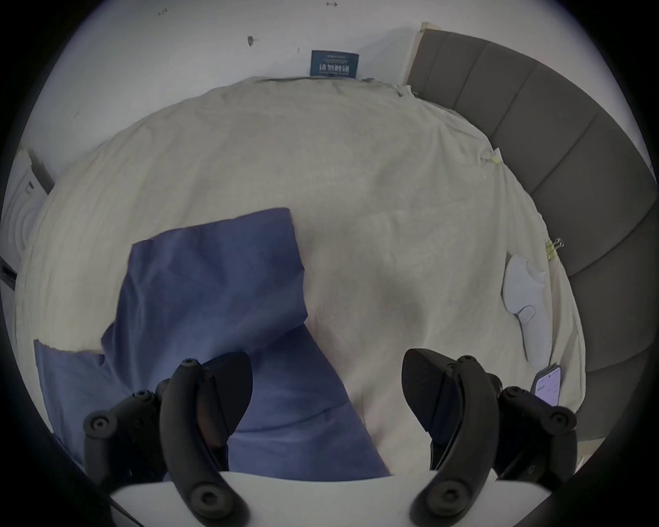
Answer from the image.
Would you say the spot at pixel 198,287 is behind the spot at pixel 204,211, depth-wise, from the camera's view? Nope
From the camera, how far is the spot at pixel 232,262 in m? 0.134 m
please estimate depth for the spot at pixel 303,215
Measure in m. 0.166 m
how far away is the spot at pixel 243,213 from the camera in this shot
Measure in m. 0.164 m
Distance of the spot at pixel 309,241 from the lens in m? 0.156 m
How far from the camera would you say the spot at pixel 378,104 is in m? 0.313 m
